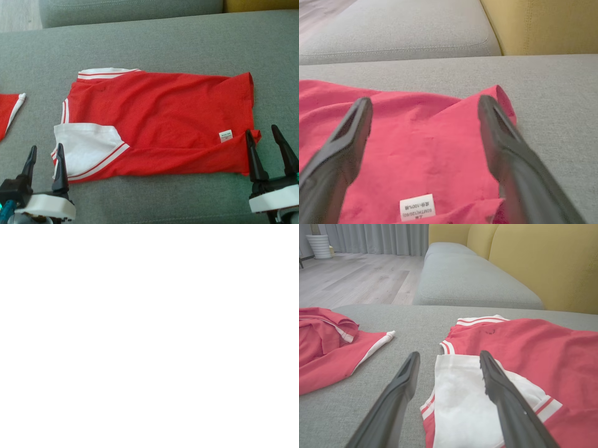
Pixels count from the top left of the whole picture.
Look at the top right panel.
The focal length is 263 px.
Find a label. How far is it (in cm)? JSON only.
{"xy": [417, 207], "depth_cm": 19.7}
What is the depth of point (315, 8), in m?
2.88
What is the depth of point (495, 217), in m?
0.17
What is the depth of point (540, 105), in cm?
31.4
